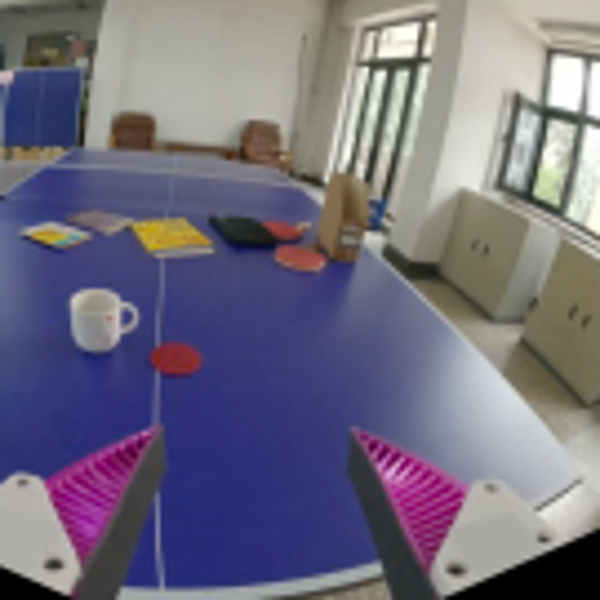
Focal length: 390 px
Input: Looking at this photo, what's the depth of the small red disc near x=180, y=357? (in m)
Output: 0.647 m
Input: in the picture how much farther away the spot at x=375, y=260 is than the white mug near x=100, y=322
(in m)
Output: 0.802 m
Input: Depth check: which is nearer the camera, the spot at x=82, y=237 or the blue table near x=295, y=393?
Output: The blue table near x=295, y=393
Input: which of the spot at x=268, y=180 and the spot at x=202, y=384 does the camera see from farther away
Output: The spot at x=268, y=180
